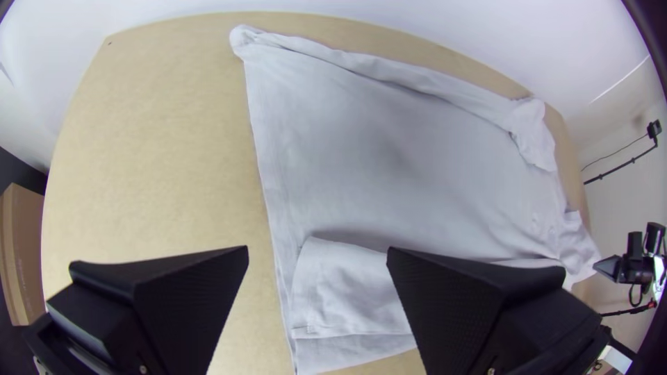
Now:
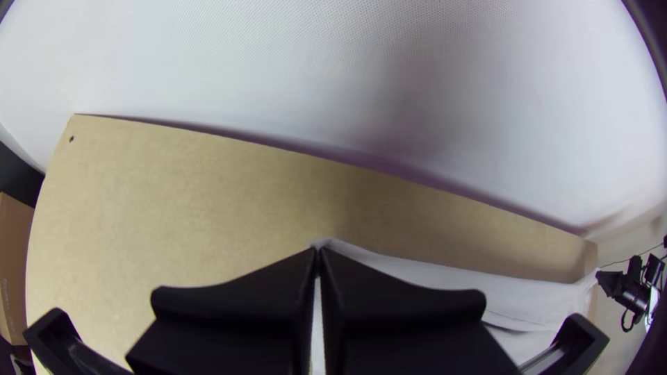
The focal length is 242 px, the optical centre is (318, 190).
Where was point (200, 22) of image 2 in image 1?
out of view
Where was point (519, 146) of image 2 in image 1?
out of view
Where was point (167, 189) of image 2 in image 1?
[175, 34]
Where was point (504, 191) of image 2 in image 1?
[384, 18]
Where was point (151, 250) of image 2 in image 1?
[165, 54]
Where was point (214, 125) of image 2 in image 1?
[197, 11]
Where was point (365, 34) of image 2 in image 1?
out of view
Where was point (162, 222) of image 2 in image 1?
[172, 44]
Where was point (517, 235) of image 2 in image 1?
[408, 43]
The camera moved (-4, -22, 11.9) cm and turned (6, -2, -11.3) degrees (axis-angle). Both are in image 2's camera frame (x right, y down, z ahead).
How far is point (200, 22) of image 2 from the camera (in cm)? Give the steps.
In image 1: out of view, so can't triangulate
Depth by eye ~ 8.9 cm
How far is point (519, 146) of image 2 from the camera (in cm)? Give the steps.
In image 1: out of view, so can't triangulate
Depth by eye ~ 14.2 cm
